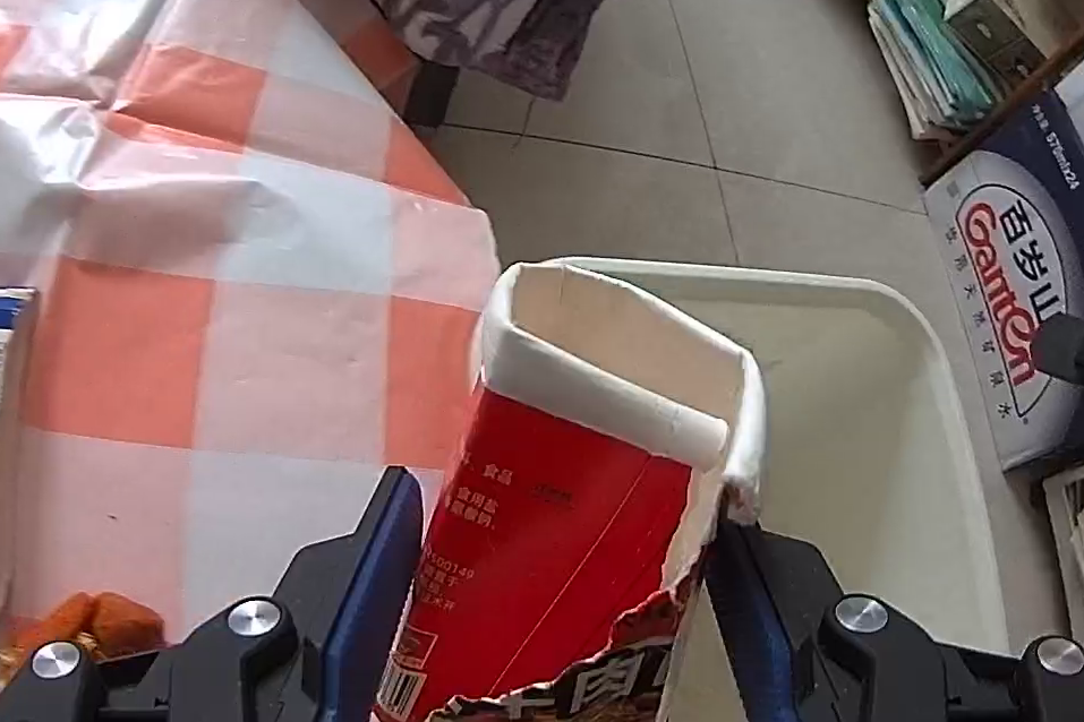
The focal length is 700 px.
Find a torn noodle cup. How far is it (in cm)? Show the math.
Position in the image: (619, 419)
Opposite edges: (436, 504), (697, 576)
Apparent size = √((697 − 436)² + (576 − 504)²) = 271 px
True size ≈ 4.2 cm
Depth = focal length × true size / apparent size = 700 × 4.2 / 271 = 10.8 cm
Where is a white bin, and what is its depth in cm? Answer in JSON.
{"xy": [870, 460], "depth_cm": 32.9}
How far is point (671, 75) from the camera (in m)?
0.733
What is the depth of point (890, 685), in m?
0.062
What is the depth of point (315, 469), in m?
0.191
